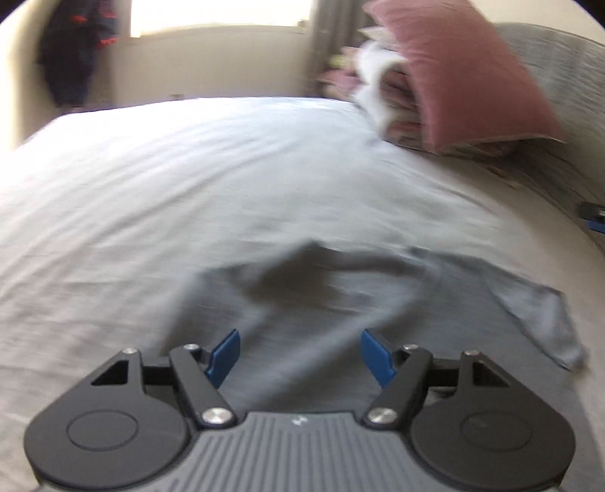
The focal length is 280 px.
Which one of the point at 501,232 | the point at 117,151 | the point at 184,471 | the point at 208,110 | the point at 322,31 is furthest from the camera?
the point at 322,31

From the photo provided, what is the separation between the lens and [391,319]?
0.252 metres

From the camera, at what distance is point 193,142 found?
57.9 cm

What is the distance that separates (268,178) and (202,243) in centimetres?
19.1

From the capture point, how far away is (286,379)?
20.2 cm

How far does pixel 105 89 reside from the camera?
1.470 m

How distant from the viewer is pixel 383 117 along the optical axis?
71.6 centimetres

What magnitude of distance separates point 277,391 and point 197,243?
198 mm

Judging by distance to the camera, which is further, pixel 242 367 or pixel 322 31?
pixel 322 31

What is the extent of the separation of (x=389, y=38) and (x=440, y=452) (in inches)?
41.68

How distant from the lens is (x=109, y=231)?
31.5cm

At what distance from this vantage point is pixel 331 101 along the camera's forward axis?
1.084 m

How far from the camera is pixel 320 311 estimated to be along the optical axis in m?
0.254

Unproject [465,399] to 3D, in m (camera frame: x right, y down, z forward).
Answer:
(0.044, 0.036, 0.060)

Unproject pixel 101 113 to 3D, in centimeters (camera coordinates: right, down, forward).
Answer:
(-91.6, -70.7, 92.6)

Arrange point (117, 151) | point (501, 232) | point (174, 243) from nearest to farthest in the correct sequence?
point (174, 243), point (501, 232), point (117, 151)

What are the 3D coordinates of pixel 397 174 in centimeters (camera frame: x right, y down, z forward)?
(19.3, -18.1, 51.6)

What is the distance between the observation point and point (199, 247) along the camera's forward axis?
30.8 centimetres

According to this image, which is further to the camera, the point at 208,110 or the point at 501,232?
the point at 208,110

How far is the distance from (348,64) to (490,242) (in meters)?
1.429

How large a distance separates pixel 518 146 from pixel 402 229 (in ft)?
2.391

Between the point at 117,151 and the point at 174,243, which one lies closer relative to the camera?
the point at 174,243

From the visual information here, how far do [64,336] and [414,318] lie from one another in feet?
1.122
